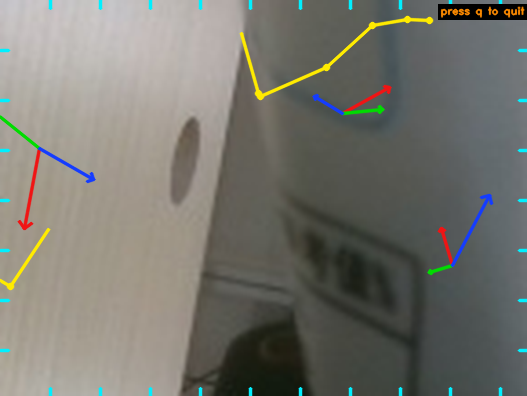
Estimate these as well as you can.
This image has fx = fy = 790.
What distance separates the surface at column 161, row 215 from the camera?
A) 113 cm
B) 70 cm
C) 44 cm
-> C
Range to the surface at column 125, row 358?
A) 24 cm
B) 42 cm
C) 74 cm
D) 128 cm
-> B
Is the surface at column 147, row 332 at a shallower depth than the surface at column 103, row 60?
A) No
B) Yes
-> A
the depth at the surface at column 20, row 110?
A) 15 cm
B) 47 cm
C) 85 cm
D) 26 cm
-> D
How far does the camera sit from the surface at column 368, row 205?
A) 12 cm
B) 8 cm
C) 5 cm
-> C
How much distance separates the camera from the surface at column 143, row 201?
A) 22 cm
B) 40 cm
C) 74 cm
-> B
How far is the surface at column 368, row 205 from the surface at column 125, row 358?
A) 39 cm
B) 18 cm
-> A
